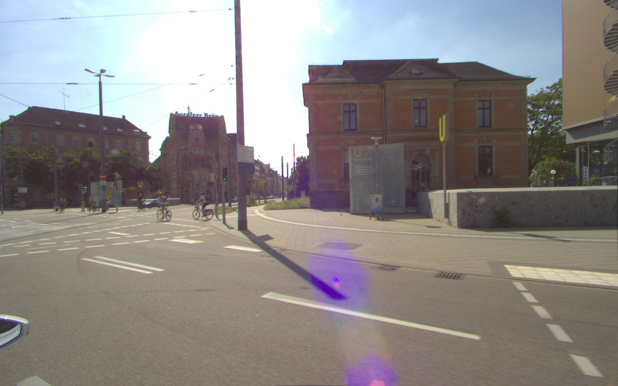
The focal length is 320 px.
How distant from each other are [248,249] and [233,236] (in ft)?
11.1

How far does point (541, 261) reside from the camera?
6.98 meters

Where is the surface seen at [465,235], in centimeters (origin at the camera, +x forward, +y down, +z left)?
(1056, 117, -521)

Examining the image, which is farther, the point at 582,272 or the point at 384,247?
the point at 384,247

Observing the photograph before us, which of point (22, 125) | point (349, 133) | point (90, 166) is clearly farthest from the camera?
point (90, 166)

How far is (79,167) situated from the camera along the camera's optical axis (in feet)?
205

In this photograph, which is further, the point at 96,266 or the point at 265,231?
the point at 265,231

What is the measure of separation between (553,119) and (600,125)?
25.4 metres

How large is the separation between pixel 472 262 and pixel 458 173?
24044 millimetres

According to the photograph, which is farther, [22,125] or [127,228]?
[22,125]

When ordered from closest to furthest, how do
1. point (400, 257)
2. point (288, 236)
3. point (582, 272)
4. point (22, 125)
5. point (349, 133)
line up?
point (582, 272)
point (400, 257)
point (288, 236)
point (349, 133)
point (22, 125)

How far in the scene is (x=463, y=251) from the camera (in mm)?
8269

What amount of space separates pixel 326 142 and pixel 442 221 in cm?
1645

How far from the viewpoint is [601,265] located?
651cm

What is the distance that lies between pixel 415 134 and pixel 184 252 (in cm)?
2412

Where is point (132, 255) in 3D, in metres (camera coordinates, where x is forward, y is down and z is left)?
(8.49, 1.46, 4.76)

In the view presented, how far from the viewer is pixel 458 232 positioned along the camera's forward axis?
37.0ft

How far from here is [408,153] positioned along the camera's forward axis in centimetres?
2805

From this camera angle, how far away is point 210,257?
27.0 ft

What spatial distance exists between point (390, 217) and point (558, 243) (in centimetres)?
923

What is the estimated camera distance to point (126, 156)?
6353 cm

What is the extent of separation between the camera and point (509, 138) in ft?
94.4

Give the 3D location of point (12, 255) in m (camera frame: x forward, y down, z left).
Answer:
(8.23, 1.43, 7.72)
